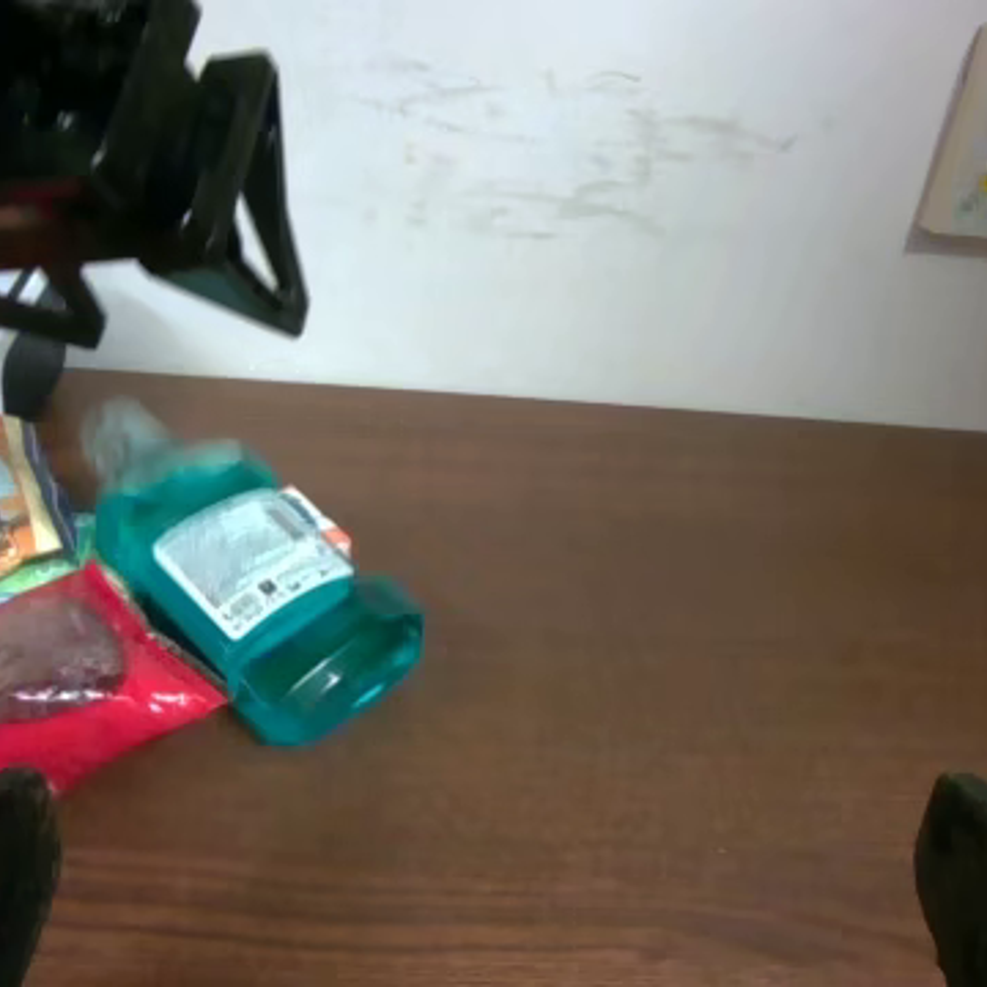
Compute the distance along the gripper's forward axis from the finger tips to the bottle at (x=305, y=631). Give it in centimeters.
20.7 centimeters.
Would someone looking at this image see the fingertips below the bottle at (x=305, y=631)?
Yes.
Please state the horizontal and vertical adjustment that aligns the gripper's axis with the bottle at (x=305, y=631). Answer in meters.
Left 0.067 meters and down 0.114 meters.
